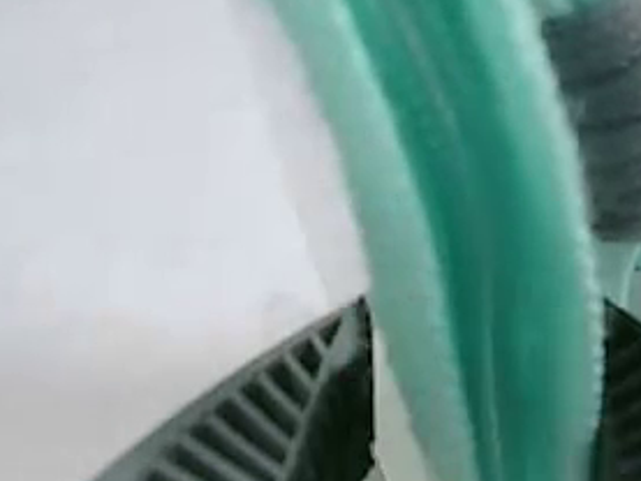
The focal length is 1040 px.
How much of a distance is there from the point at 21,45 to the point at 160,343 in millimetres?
170

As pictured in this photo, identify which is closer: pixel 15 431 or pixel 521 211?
pixel 521 211

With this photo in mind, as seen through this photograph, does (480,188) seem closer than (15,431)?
Yes

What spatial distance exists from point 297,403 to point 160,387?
17.7cm

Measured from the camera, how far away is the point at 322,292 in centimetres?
33.6

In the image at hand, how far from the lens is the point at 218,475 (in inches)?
5.24

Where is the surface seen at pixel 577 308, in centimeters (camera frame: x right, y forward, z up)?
(3.4, 13.8, -0.9)

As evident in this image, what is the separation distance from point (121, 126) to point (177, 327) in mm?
101

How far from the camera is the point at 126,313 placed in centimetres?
33.6

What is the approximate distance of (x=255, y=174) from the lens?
376 mm

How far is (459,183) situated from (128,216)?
241 mm

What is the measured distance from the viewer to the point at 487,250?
14.0cm

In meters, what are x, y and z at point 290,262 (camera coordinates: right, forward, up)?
(-0.010, 0.346, -0.007)

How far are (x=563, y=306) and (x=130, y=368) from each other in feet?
0.671

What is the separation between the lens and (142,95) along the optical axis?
409mm

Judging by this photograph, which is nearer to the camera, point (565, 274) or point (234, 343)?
point (565, 274)

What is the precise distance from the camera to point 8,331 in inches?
13.11

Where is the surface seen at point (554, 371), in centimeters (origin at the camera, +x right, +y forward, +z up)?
(3.2, 14.2, -1.8)

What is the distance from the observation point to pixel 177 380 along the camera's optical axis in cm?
31.7

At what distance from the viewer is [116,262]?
1.149 feet
